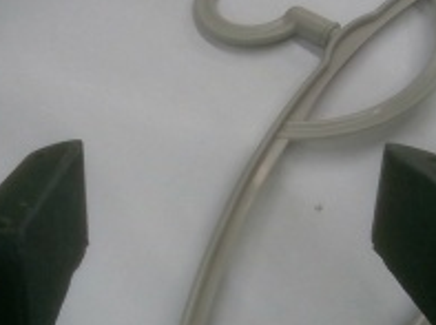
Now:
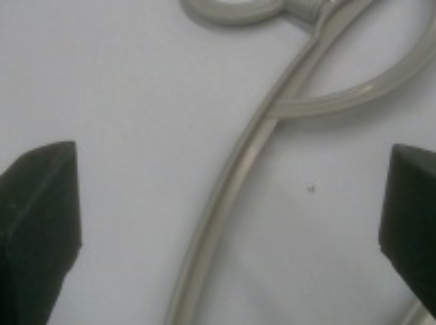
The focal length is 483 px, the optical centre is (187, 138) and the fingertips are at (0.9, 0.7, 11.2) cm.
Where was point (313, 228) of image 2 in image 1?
[320, 246]
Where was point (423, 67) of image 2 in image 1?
[429, 93]
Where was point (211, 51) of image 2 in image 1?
[223, 71]
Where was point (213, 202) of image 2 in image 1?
[226, 216]
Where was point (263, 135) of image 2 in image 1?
[273, 154]
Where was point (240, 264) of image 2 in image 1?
[250, 278]
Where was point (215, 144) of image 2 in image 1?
[227, 162]
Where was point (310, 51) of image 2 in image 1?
[320, 75]
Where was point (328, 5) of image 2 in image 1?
[338, 30]
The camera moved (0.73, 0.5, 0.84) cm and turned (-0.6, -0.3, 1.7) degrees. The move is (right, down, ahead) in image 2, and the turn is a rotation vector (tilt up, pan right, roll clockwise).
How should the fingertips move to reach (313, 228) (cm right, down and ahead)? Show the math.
In image 1: (320, 246)
Lens distortion: small, but the point shifts too little to triangulate reliably
Depth ~ 18.2 cm
Right of the camera = (x - centre x) * depth / focal length = (313 - 187) * 18.2 / 483 = 4.7 cm
Down from the camera = (y - centre y) * depth / focal length = (228 - 138) * 18.2 / 483 = 3.4 cm
From the fingertips = (right, down, depth) - fingertips = (4.7, 3.4, 18.2) - (0.9, 0.7, 11.2) = (3.8, 2.7, 7.0) cm
Between the fingers? no
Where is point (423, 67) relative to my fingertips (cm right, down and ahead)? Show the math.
In image 1: (429, 93)
Lens distortion: small
With the camera's turn undone = (429, 93) rotated by (0.6, 0.3, -1.7) degrees = (431, 81)
Shift in y = 81 - 67 = 14 px
Pixels from centre = 81 - 138 = -57 px
Depth = (focal length * move down - pixels from centre * move ahead) / shift = (483 * 0.5 - (-57) * 0.84) / 14 = (241.5 - (-47.88)) / 14 = 289.38 / 14 = 20.7 cm
Right of the camera = (x - centre x) * depth / focal length = (423 - 187) * 20.7 / 483 = 10.1 cm
Down from the camera = (y - centre y) * depth / focal length = (67 - 138) * 20.7 / 483 = -3.0 cm
From the fingertips = (right, down, depth) - fingertips = (10.1, -3.0, 20.7) - (0.9, 0.7, 11.2) = (9.2, -3.7, 9.5) cm
Between the fingers? no
